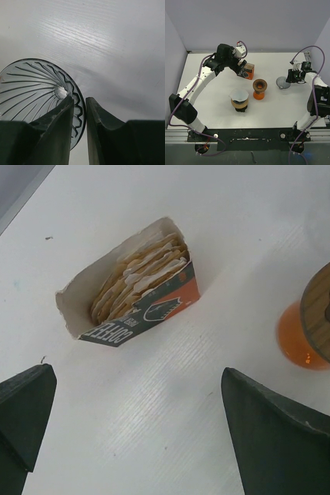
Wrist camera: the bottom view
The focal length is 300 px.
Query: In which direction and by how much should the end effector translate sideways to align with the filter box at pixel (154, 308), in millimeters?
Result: Laterally, the filter box at pixel (154, 308) lies away from the gripper tips by 12 millimeters right.
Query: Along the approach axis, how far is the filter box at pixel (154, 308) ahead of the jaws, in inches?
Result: The remaining forward travel before the fingers are even with the filter box at pixel (154, 308) is 6.2 inches.
